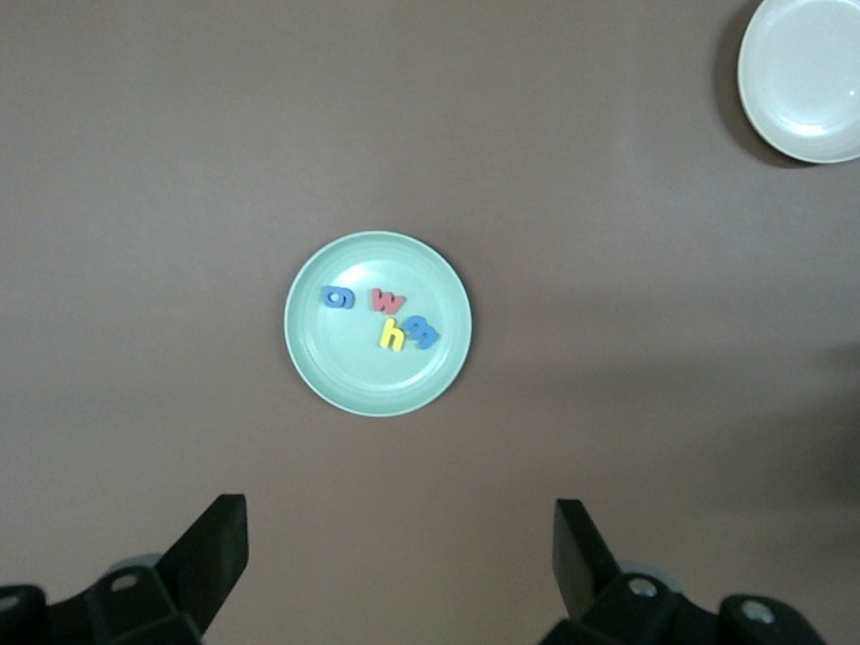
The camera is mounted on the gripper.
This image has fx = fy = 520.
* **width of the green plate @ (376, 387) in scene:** 20.1 cm
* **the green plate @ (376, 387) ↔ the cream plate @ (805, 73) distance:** 57.4 cm
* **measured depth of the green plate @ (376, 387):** 58.3 cm
